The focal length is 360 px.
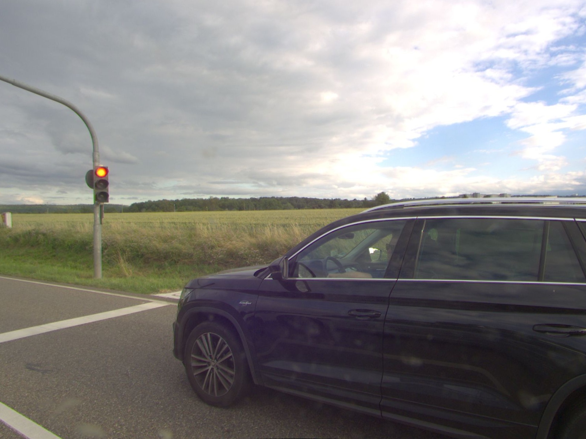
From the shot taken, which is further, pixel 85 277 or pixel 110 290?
pixel 85 277

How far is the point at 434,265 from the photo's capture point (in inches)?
91.7

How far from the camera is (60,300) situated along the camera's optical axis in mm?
7683

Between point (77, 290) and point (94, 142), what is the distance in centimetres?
498

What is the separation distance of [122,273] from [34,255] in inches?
427

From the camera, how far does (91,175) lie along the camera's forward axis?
1159cm

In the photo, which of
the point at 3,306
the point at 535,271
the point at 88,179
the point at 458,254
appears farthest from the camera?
the point at 88,179

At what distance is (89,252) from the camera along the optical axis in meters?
17.6

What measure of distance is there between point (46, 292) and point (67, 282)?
166cm

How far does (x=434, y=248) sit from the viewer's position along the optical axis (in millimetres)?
2311

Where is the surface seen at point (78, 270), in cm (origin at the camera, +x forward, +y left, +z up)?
(1277, 760, -174)

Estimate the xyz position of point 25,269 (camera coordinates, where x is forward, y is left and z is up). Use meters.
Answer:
(13.05, 9.68, -1.76)

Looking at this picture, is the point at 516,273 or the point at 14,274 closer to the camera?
the point at 516,273

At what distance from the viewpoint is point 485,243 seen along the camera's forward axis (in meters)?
2.19

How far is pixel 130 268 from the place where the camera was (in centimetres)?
1266

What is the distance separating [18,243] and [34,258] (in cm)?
473

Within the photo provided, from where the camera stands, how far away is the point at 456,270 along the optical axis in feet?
7.43

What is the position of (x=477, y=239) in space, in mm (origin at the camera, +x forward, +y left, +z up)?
(2232, -1152, -122)

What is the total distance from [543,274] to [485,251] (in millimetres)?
314

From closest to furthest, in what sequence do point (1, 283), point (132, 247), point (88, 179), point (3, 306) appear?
point (3, 306) < point (1, 283) < point (88, 179) < point (132, 247)

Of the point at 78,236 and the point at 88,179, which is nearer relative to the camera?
the point at 88,179

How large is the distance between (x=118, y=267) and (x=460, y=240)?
49.5 ft

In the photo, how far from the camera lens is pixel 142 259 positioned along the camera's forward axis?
14.8m
